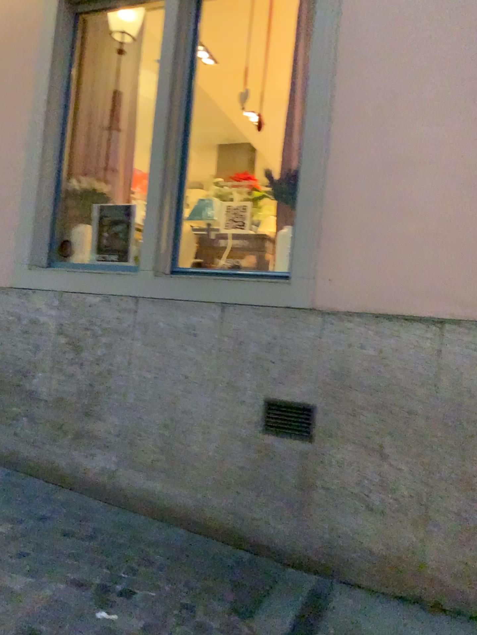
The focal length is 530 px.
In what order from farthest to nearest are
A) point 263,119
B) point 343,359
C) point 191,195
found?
point 191,195 > point 263,119 > point 343,359

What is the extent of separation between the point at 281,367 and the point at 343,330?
0.41 metres

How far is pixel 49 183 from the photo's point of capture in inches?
154

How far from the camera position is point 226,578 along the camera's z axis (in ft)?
8.56

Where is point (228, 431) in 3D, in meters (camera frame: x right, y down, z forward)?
(-0.05, 0.71, 3.07)

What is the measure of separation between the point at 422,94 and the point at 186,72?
5.26 ft

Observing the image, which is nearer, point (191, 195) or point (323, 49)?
point (323, 49)

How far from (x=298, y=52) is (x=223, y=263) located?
155cm

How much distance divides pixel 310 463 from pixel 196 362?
2.94ft

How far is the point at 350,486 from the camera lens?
278 cm

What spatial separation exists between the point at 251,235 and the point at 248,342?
1.37m

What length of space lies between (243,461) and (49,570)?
113cm

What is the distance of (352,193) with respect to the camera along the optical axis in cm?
294

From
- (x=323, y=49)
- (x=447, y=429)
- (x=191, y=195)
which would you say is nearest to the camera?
(x=447, y=429)

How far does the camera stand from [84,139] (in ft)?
13.8

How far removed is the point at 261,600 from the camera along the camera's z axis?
8.00ft

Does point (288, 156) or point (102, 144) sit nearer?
point (288, 156)

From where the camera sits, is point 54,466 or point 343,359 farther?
point 54,466

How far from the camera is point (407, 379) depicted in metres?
2.73

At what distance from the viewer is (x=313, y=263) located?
2986mm

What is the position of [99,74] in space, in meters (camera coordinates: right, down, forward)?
(-1.12, -1.92, 4.26)

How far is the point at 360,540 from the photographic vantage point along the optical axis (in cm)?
273

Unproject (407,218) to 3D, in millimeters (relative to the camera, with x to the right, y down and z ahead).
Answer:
(911, -496, 2816)
